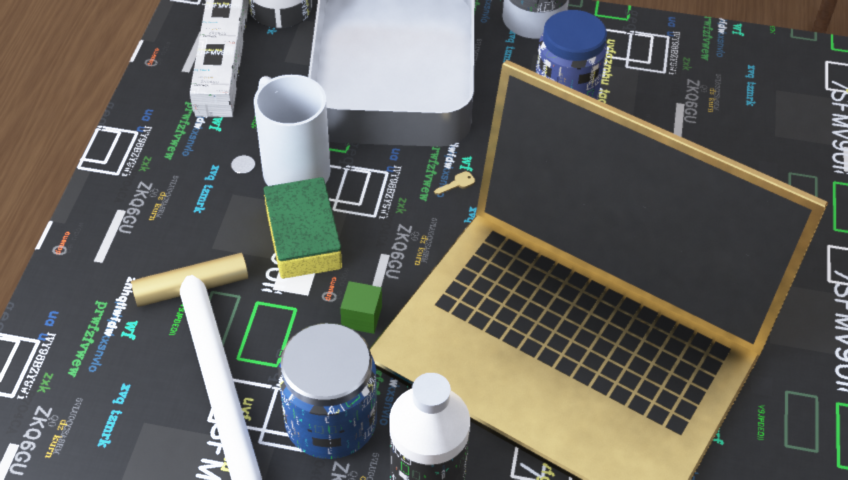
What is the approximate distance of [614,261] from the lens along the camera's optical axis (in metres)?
1.197

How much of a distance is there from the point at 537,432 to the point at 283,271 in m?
0.299

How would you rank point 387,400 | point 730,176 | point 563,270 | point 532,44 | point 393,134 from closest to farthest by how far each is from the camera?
point 730,176
point 387,400
point 563,270
point 393,134
point 532,44

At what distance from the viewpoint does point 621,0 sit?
2.496m

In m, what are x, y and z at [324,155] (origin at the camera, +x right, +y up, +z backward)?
(-0.103, 0.087, -1.272)

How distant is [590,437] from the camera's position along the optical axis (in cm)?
110.6

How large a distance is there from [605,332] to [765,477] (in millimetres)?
197

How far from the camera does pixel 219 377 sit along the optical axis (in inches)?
44.18

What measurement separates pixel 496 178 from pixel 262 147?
0.242 metres

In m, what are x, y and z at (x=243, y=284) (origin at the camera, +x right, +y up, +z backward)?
(-0.179, -0.044, -1.220)

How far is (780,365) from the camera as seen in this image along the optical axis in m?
1.172

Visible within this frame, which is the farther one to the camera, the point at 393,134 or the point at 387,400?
the point at 393,134

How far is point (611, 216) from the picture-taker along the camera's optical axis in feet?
3.828

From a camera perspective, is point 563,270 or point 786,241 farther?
point 563,270

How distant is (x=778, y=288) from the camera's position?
3.635ft

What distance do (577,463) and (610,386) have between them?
8.7 centimetres

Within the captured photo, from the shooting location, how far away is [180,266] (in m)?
1.232
